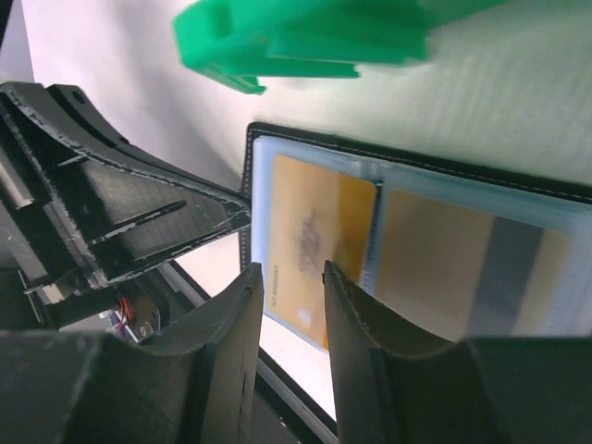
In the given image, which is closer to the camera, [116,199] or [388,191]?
[388,191]

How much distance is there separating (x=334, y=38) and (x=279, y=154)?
0.092 meters

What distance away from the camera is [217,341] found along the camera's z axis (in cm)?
6.9

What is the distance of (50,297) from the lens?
0.544ft

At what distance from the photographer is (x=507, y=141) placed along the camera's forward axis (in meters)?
0.105

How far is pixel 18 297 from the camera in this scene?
0.289m

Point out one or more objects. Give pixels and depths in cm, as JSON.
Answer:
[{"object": "gold credit card", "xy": [310, 236], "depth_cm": 16.4}]

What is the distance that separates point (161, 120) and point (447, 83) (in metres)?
0.193

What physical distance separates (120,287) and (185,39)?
320 millimetres

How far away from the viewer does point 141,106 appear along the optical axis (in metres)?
0.259

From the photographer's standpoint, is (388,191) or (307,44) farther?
(388,191)

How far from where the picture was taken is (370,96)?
0.133 metres

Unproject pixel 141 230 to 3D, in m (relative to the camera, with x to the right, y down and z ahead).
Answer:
(-0.077, 0.004, 0.182)

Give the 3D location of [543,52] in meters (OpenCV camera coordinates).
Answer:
(0.068, -0.046, 0.094)

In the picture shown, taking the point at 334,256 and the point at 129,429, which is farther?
the point at 334,256

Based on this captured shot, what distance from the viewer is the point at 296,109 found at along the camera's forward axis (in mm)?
161

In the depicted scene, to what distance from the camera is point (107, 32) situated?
26.6cm

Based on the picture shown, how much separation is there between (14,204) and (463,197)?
0.184 meters
